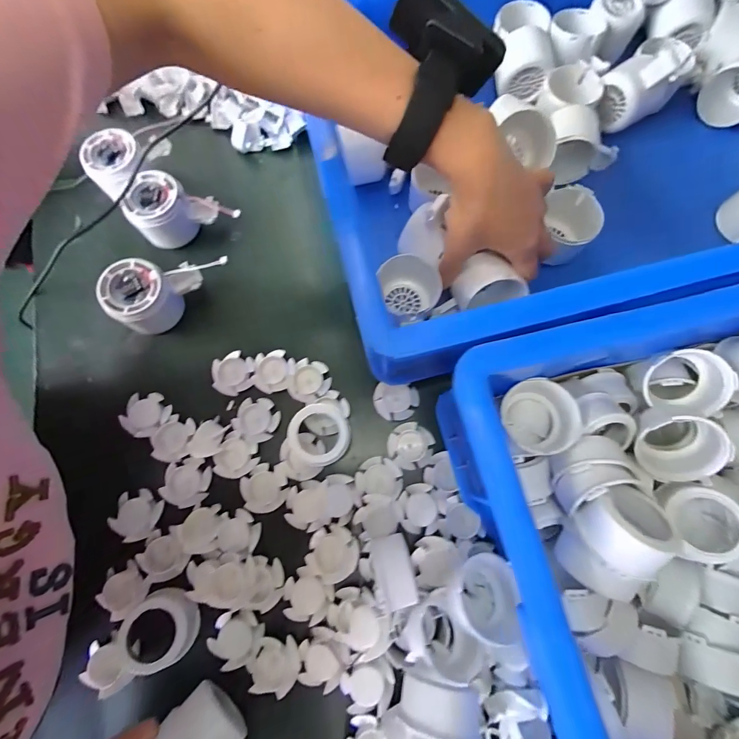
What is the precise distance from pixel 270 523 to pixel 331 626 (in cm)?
9.6

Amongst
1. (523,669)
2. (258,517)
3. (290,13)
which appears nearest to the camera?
(290,13)

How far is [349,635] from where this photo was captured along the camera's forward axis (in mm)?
286

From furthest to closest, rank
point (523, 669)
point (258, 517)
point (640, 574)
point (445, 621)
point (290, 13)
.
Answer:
point (258, 517), point (445, 621), point (523, 669), point (640, 574), point (290, 13)

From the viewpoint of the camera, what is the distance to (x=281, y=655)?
295 mm

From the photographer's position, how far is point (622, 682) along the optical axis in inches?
10.07

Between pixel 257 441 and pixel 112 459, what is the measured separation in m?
0.27

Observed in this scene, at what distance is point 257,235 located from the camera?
42.1cm

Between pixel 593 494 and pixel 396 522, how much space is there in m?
0.15

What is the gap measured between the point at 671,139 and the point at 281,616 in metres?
0.65

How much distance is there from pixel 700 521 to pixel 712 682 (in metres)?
0.10

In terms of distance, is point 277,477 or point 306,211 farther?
point 306,211

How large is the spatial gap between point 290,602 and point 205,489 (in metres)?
0.12

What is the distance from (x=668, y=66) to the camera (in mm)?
349

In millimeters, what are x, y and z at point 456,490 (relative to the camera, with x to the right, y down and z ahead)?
(76, 105, 319)

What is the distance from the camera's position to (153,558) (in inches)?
12.05

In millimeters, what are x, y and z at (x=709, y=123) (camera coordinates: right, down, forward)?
(388, -281, 417)

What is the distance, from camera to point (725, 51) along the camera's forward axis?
1.298ft

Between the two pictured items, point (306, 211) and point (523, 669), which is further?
point (306, 211)

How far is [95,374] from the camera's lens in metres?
0.36

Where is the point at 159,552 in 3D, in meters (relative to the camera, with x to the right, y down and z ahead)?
(-0.177, 0.154, 0.307)

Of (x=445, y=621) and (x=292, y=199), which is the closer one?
(x=445, y=621)

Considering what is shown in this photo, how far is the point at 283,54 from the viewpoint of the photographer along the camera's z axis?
0.20m
